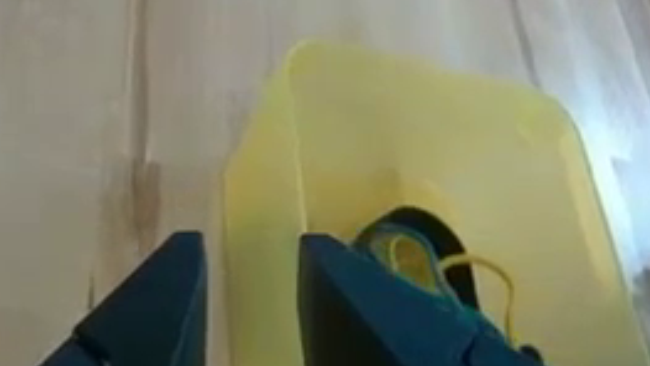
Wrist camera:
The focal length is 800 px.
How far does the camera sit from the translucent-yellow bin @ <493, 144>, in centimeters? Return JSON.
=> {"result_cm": 33.6}
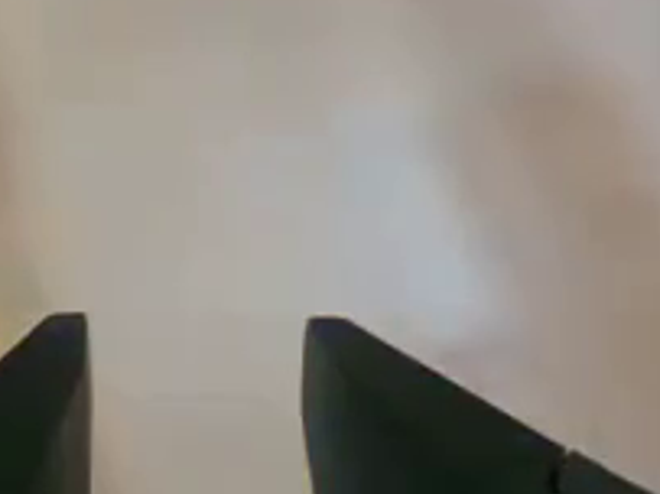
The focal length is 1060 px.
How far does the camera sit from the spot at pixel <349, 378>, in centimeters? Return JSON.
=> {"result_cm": 9.2}
